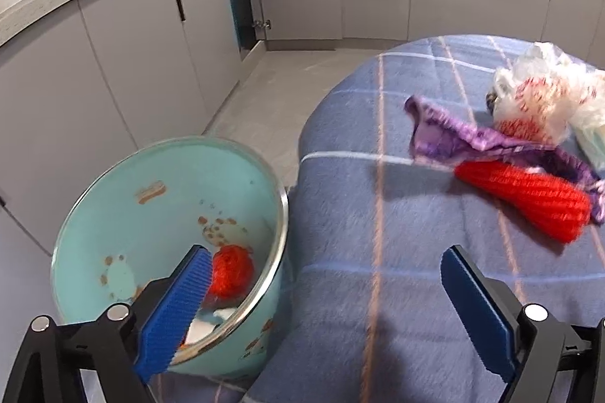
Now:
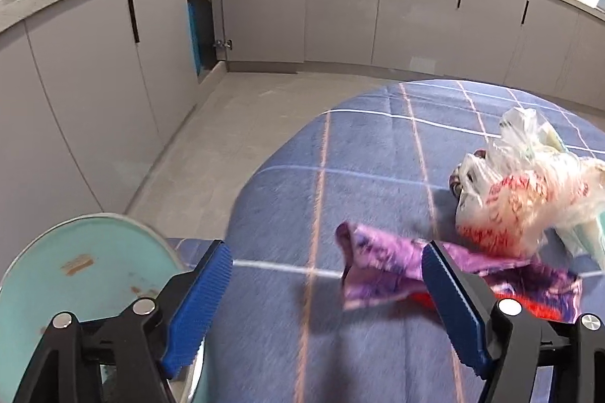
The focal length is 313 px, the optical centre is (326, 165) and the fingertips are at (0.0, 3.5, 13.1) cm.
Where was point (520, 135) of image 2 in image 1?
[540, 61]
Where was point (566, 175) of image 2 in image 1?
[576, 78]
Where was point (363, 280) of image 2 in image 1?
[427, 139]
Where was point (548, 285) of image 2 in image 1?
[574, 180]
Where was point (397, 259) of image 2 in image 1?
[452, 123]
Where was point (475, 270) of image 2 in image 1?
[512, 145]
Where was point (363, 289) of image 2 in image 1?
[427, 147]
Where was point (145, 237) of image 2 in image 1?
[228, 150]
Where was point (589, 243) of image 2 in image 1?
out of view
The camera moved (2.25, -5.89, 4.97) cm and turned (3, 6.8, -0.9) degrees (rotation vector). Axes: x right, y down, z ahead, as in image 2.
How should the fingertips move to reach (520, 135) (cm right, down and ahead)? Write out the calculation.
In image 1: (540, 61)
Lens distortion: too large to triangulate
Depth ≈ 20.9 cm
Right of the camera ≈ 15.2 cm
Down from the camera ≈ -2.3 cm
From the fingertips = (right, down, depth) - fingertips = (15.2, -2.3, 20.9) - (0.0, 3.5, 13.1) = (15.2, -5.8, 7.8) cm
Between the fingers? no
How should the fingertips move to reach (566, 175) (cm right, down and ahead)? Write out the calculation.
In image 1: (576, 78)
Lens distortion: too large to triangulate
Depth ≈ 14.7 cm
Right of the camera ≈ 14.5 cm
Down from the camera ≈ 0.6 cm
From the fingertips = (right, down, depth) - fingertips = (14.5, 0.6, 14.7) - (0.0, 3.5, 13.1) = (14.5, -2.9, 1.6) cm
Between the fingers? no
